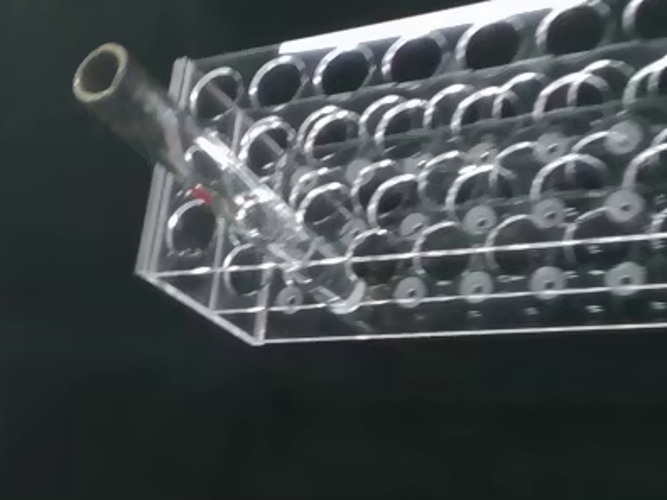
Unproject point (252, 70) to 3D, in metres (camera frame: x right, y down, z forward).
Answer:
(-0.027, -0.060, 0.345)

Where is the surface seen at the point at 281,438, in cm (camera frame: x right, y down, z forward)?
(-1.8, 6.6, 36.0)

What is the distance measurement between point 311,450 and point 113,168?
16.9 cm

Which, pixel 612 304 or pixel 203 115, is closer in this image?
pixel 612 304

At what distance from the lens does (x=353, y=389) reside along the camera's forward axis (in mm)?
355

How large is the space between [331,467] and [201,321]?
8.4 cm

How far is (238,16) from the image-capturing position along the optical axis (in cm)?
45.4

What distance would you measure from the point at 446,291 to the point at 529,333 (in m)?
0.03

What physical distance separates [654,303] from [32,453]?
0.24 meters

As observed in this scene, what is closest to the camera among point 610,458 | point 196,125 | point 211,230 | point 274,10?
point 196,125

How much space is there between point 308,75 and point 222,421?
130 mm

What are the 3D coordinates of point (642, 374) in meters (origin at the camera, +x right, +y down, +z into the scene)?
(0.093, 0.037, 0.315)

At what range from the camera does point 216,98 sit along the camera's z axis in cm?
35.3

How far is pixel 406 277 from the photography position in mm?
360

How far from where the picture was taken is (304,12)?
437mm

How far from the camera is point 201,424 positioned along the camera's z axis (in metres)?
0.38

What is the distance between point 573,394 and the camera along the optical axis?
0.32 m

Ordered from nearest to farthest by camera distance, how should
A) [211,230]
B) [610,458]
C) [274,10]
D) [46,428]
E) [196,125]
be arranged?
[196,125] < [610,458] < [211,230] < [46,428] < [274,10]

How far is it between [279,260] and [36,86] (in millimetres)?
230

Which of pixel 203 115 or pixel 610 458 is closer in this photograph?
pixel 610 458

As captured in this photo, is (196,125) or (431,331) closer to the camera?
(196,125)

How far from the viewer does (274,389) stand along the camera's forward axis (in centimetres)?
36.9

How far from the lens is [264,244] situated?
12.57 inches
